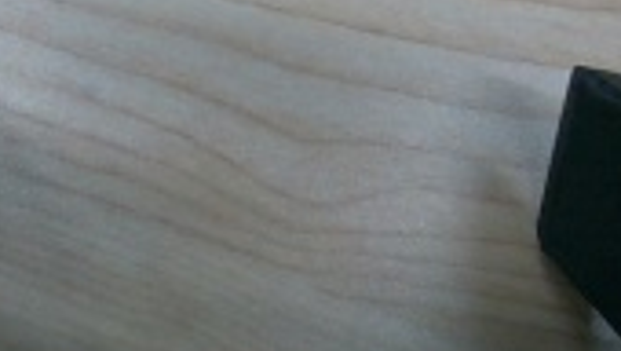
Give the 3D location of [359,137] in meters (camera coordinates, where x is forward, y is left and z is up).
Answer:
(0.111, -0.006, 0.005)

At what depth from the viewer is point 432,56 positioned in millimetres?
117

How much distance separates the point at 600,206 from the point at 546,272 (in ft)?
0.071

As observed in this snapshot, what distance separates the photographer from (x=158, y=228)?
3.99 inches

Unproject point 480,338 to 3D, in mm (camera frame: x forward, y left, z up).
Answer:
(104, -19, -19)

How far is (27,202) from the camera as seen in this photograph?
9.9 cm

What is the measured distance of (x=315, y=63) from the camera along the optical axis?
114 millimetres

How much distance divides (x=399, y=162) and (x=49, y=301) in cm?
4.9

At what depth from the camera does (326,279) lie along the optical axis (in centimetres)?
10.3

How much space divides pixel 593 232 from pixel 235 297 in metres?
0.040

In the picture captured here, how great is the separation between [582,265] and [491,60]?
0.034 m

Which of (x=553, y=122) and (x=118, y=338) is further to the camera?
(x=553, y=122)

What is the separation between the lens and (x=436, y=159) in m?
0.112

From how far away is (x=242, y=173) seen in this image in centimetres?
10.6

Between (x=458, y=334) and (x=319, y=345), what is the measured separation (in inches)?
0.67

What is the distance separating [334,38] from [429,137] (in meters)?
0.019

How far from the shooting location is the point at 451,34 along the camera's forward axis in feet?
0.391

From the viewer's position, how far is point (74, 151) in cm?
10.3

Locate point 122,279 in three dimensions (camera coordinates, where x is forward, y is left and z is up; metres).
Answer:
(0.098, 0.023, -0.013)
